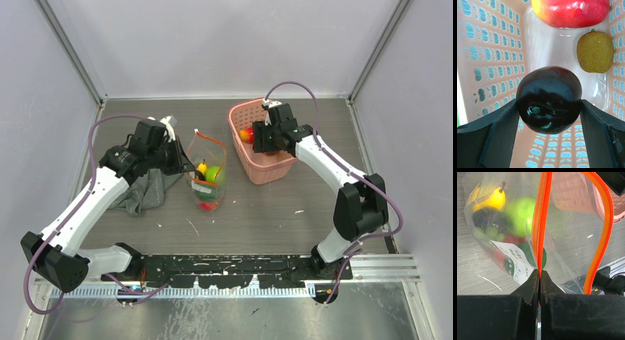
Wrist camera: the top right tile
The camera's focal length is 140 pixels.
the brown fuzzy fruit at x=595, y=50, width
[inches]
2 inches wide.
Is it the brown fuzzy fruit at x=595, y=50 or the pink basket at x=484, y=52 that's closer to the camera?
The pink basket is in front.
Tell me if the dark fruit at x=546, y=91 would slide into a 1.7 inches opening without touching the sides. Write 1 for yes and 0 for no.
0
